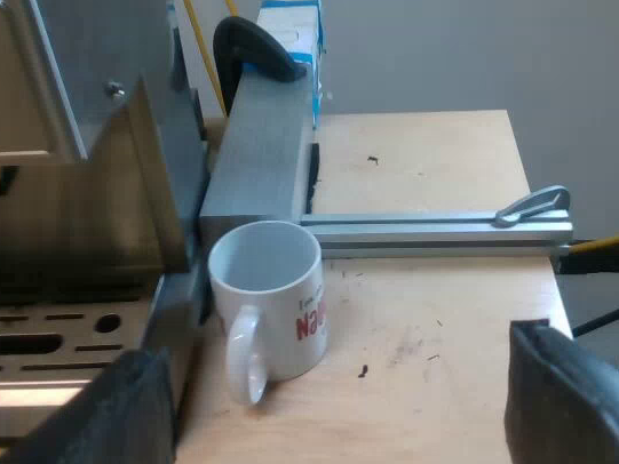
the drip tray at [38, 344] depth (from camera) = 51.4 centimetres
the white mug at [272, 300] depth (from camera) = 48.1 centimetres
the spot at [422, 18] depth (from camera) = 140.2 centimetres
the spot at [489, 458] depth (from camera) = 47.0 centimetres
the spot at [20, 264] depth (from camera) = 57.0 centimetres
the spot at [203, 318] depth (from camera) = 59.4 centimetres
